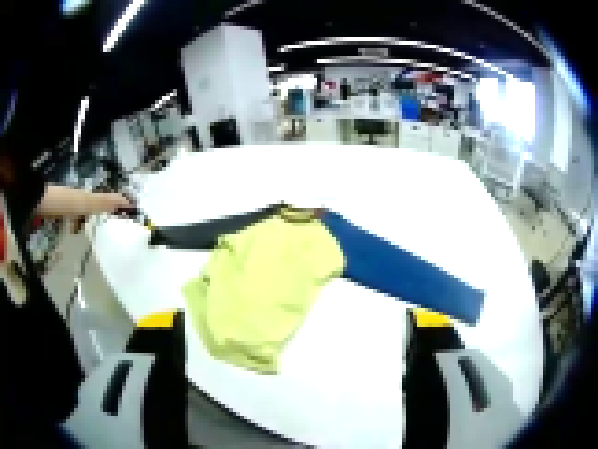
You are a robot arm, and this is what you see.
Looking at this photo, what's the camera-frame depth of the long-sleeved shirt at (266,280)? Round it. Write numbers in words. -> thirty-seven centimetres
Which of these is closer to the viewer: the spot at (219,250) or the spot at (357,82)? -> the spot at (219,250)
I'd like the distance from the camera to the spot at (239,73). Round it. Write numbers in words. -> two hundred twenty-four centimetres
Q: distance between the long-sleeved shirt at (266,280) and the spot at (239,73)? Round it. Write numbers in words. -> three hundred twelve centimetres
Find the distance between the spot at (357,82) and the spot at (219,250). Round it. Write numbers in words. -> six hundred seventy-five centimetres
